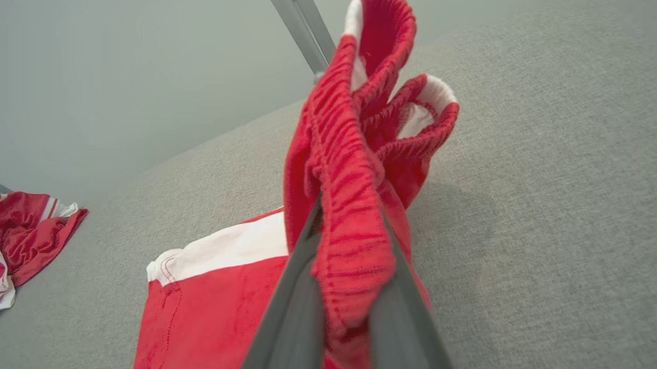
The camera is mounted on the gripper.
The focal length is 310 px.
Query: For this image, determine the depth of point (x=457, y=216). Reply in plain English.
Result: Roughly 19.2 cm.
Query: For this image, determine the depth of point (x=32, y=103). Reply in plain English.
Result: Roughly 67.5 cm.
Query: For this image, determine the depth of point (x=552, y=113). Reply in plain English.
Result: Roughly 20.5 cm.
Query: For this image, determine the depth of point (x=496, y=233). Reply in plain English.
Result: Roughly 17.6 cm.
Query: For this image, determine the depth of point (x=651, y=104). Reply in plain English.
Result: Roughly 17.8 cm.
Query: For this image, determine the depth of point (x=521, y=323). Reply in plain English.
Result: Roughly 14.8 cm.
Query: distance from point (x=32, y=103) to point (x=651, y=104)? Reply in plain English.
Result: That's roughly 101.0 cm.
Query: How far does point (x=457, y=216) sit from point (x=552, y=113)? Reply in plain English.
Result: It's about 10.3 cm.
